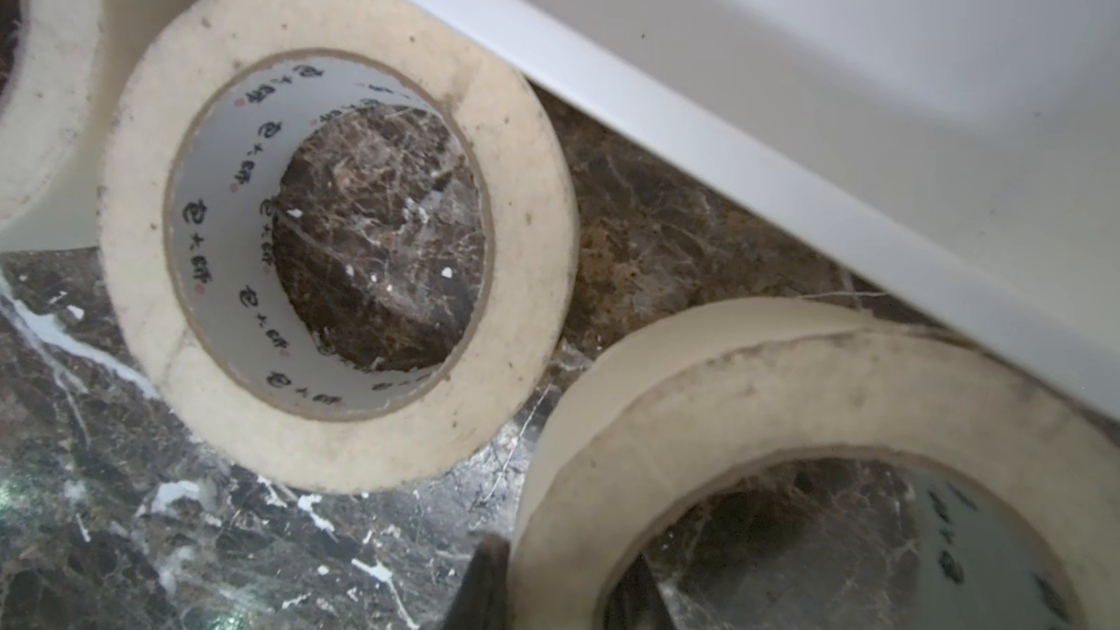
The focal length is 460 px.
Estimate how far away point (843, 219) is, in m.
0.064
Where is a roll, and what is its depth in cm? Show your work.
Pixel: (304, 45)
Endpoints: (120, 105), (542, 370)
Span in pixels = sqrt((542 - 120)**2 + (370 - 105)**2) = 498 px
Real span ~ 11.5 cm
Distance = focal length * real span / span in pixels = 460 * 11.5 / 498 = 10.6 cm
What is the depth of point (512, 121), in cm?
10.2
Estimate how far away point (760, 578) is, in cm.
14.7
